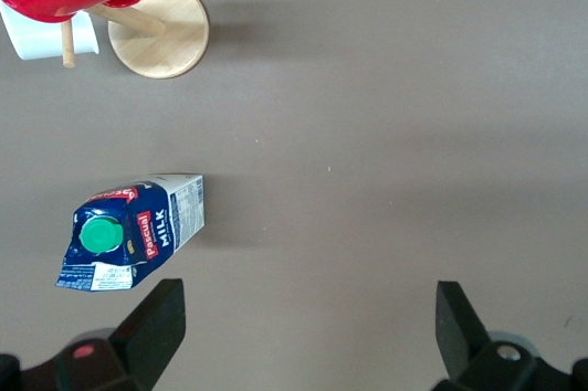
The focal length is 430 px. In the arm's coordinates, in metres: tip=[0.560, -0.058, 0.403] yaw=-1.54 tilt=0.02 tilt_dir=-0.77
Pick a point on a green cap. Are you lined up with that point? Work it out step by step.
Green cap: at (102, 233)
Going straight down, the gripper lands at: (325, 169)
Offset right in the picture: about -0.198 m
Offset up in the picture: about -0.028 m
Picture right, in the arm's axes = (cos(yaw), sin(yaw)) = (cos(-1.54), sin(-1.54)) = (0.031, -1.000)
Picture up, in the arm's axes = (-sin(yaw), cos(yaw)) = (1.000, 0.031)
Move = offset right * picture right + offset up * picture up = -0.198 * (0.031, -1.000) + (-0.028) * (1.000, 0.031) = (-0.034, 0.197) m
Target = tip + move = (0.560, -0.058) + (-0.034, 0.197) = (0.526, 0.139) m
Distance to move = sqrt((-0.034)^2 + 0.197^2) = 0.200 m
Lined up (within 0.02 m)? 0.200 >= 0.02, so no
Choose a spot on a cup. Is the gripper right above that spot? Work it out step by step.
Cup: at (35, 40)
Going straight down, the gripper lands at: (325, 169)
Offset right in the picture: about -0.265 m
Offset up in the picture: about 0.149 m
Picture right, in the arm's axes = (cos(yaw), sin(yaw)) = (cos(-1.54), sin(-1.54)) = (0.031, -1.000)
Picture up, in the arm's axes = (-sin(yaw), cos(yaw)) = (1.000, 0.031)
Move = offset right * picture right + offset up * picture up = -0.265 * (0.031, -1.000) + 0.149 * (1.000, 0.031) = (0.141, 0.270) m
Target = tip + move = (0.560, -0.058) + (0.141, 0.270) = (0.701, 0.212) m
Distance to move = sqrt(0.141^2 + 0.270^2) = 0.305 m
Lined up (within 0.02 m)? 0.305 >= 0.02, so no
